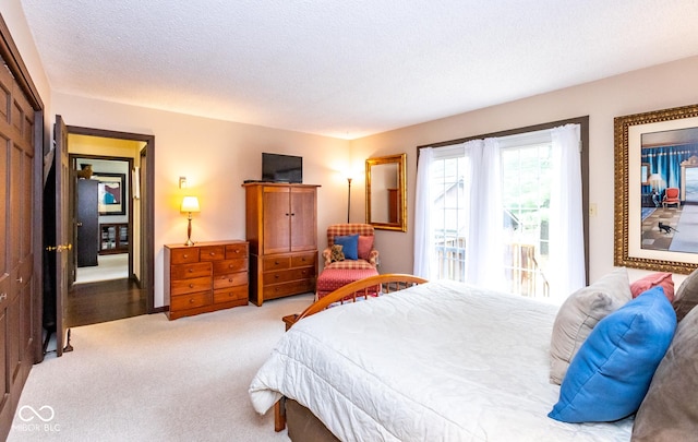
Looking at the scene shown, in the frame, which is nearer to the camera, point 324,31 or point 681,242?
point 324,31

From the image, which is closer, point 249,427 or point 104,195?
point 249,427

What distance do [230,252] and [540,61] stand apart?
378 centimetres

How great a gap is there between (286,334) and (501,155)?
314 centimetres

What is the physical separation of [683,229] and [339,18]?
9.98 feet

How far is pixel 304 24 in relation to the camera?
2.17m

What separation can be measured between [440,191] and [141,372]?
375cm

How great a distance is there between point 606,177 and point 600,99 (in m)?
0.71

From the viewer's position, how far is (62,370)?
2.64m

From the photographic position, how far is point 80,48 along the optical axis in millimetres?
2496

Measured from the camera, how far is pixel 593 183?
311 cm

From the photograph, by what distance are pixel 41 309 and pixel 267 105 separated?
112 inches

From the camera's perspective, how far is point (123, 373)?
2.62m

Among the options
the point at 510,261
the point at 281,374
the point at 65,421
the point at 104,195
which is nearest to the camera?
the point at 281,374

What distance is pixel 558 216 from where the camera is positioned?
328 centimetres

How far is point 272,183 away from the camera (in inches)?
175

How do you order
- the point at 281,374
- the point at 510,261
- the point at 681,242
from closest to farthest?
the point at 281,374, the point at 681,242, the point at 510,261

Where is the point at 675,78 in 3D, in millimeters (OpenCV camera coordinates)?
(2592, -1134, 2660)

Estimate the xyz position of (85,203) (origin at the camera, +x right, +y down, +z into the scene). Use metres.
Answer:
(-5.54, -0.37, 7.05)

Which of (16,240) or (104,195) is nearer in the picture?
(16,240)

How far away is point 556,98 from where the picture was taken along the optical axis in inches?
131

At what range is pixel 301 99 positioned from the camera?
12.0 ft

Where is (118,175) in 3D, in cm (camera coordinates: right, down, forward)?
(-554, -110, 805)
